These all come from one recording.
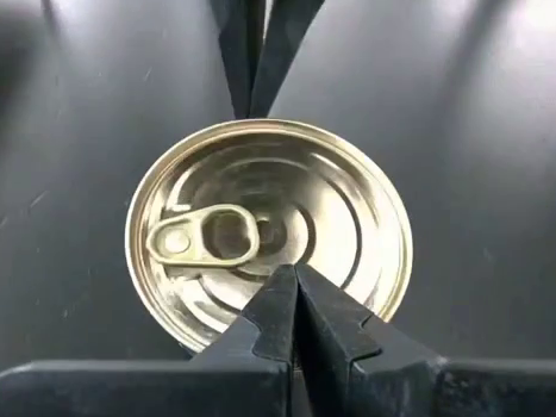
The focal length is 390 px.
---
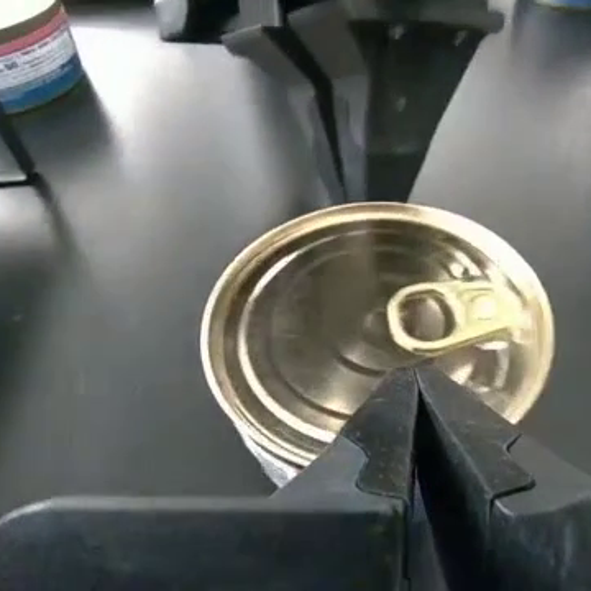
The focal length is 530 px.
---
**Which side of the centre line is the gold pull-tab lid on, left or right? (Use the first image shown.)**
left

